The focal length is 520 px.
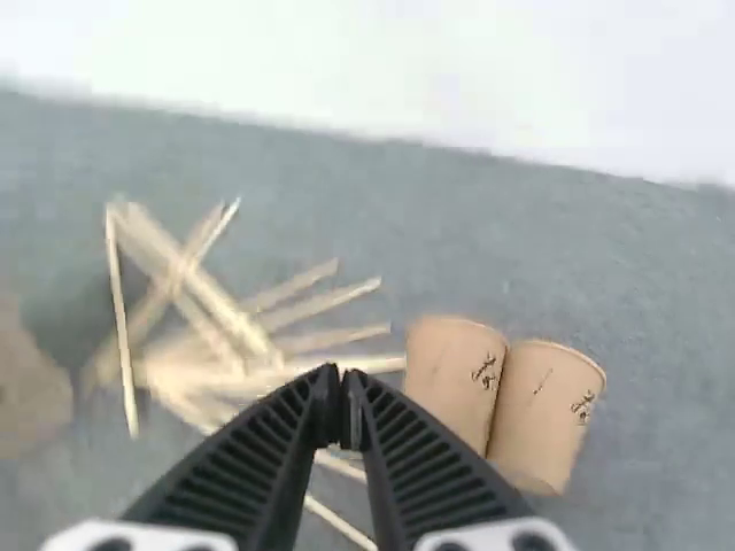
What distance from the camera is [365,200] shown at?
472mm

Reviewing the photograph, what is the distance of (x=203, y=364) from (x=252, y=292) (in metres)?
0.067

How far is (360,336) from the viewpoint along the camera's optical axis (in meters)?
0.394

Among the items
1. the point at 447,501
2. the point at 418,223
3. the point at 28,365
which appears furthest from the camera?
the point at 418,223

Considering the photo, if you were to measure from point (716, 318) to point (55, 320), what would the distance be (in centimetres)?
52.4

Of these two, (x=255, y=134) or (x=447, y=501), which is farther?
(x=255, y=134)

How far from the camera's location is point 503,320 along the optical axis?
0.420m

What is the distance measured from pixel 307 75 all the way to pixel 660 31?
32.7 centimetres

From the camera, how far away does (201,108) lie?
513 millimetres

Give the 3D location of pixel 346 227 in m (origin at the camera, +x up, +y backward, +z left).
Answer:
(0.037, -0.451, 0.014)

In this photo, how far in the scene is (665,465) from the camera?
1.215 ft

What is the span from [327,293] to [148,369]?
13.9 cm

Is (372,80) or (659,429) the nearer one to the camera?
(659,429)

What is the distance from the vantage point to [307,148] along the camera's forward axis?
1.636ft

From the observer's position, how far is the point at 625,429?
0.381m

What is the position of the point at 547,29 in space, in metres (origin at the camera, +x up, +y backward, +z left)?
(0.218, -0.473, -0.166)

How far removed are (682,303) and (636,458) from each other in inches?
6.14

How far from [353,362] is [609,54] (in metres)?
0.374

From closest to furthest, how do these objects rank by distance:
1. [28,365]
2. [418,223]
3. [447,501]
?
1. [447,501]
2. [28,365]
3. [418,223]

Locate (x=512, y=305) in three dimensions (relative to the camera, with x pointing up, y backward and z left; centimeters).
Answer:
(-2.9, -42.8, -12.3)

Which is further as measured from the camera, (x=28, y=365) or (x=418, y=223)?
(x=418, y=223)

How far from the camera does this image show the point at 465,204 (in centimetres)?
48.3

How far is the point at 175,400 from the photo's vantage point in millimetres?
351
